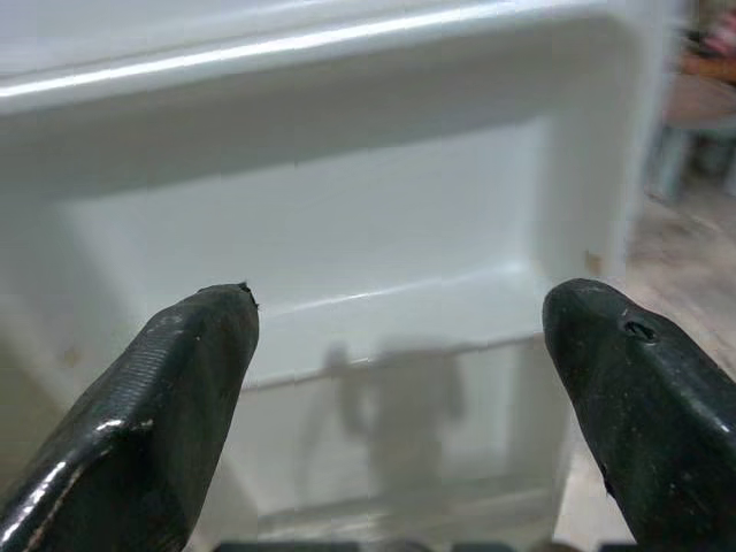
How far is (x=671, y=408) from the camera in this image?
6.4cm

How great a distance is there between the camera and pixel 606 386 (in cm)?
8.0

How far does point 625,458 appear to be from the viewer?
75 mm

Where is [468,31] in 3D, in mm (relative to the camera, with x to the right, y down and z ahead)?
(45, -115, 219)

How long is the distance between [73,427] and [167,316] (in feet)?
0.076

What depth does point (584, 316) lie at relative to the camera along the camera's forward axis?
8.6cm

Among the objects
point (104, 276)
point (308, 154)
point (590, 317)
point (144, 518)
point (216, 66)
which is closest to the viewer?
point (144, 518)

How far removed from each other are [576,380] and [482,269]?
0.276 metres

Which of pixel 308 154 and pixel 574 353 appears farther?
pixel 308 154

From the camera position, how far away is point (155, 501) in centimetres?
6.3

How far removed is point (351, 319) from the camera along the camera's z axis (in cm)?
35.8

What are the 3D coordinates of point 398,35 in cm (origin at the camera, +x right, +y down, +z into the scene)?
(1.1, -11.0, 21.3)

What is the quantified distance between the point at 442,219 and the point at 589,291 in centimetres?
24.4

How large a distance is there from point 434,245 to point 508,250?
0.058 m

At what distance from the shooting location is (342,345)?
0.346m

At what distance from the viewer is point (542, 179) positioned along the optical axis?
0.315 meters

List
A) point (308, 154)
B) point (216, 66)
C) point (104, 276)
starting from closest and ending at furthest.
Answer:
point (216, 66) < point (308, 154) < point (104, 276)

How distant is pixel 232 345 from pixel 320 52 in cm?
16.9

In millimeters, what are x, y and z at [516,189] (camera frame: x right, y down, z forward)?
(99, -60, 324)

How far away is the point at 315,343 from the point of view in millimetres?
350

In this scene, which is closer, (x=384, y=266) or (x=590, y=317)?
(x=590, y=317)

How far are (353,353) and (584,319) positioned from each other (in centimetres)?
26.6

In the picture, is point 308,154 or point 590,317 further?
point 308,154
